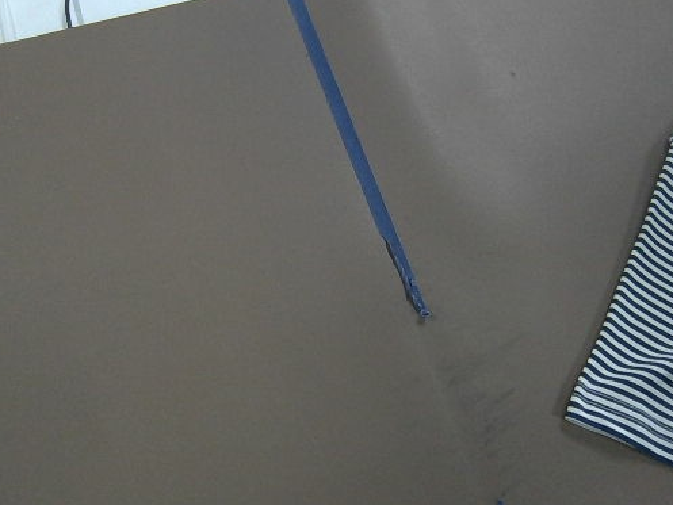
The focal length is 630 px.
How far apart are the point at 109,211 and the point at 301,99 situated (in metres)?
0.14

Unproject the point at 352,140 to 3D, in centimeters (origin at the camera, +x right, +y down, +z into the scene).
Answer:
(1.0, -7.1, 40.2)

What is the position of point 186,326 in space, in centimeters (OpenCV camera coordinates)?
(-8.5, 4.2, 35.5)

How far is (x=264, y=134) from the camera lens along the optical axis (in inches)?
15.72

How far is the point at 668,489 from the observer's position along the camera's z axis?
1.133ft

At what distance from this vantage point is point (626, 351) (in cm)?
37.0

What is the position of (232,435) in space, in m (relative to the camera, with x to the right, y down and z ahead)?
(-0.056, 0.099, 0.337)

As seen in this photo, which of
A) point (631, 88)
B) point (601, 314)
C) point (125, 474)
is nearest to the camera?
point (125, 474)

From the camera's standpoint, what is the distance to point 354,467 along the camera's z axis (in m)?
0.34

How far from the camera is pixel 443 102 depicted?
416mm

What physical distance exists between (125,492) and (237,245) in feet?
0.48

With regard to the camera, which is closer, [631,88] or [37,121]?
[37,121]

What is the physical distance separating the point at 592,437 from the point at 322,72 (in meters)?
0.28

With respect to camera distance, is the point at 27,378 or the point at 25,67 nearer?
the point at 27,378

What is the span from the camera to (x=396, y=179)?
0.40 m

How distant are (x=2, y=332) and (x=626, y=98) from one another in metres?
0.42

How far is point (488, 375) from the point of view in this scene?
0.36 m

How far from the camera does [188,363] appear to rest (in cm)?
34.8

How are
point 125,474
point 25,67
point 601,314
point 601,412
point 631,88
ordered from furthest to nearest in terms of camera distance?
point 631,88 → point 25,67 → point 601,314 → point 601,412 → point 125,474

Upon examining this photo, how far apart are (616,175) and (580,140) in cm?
3.2

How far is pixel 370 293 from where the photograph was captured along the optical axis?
1.211ft

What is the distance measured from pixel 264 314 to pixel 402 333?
0.08 meters

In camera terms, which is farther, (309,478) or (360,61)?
(360,61)
